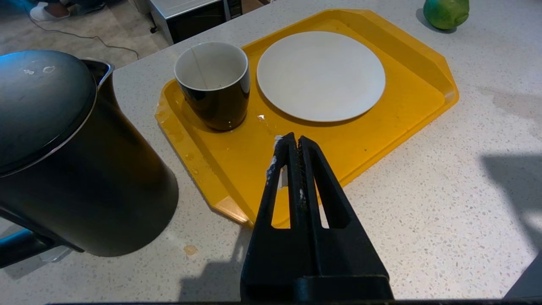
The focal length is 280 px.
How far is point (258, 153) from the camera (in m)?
0.38
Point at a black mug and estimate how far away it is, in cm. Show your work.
Pixel: (211, 65)
Edges: (208, 42), (217, 129)
Size in pixels = sqrt((217 - 208)^2 + (129 - 42)^2) = 87 px
Actual size: about 11.5 cm
Distance from the camera = focal length * actual size / size in pixels = 280 * 11.5 / 87 = 37.0 cm
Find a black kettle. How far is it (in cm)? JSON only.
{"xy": [89, 189], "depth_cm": 22.0}
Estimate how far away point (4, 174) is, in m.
0.17
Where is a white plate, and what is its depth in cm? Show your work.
Pixel: (320, 75)
Edges: (256, 76), (385, 76)
Size in pixels = 385 - 256 = 129 px
Actual size: about 20.6 cm
Distance from the camera = focal length * actual size / size in pixels = 280 * 20.6 / 129 = 44.7 cm
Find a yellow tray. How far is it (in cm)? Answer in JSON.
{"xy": [225, 157], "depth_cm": 38.0}
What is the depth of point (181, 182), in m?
0.36
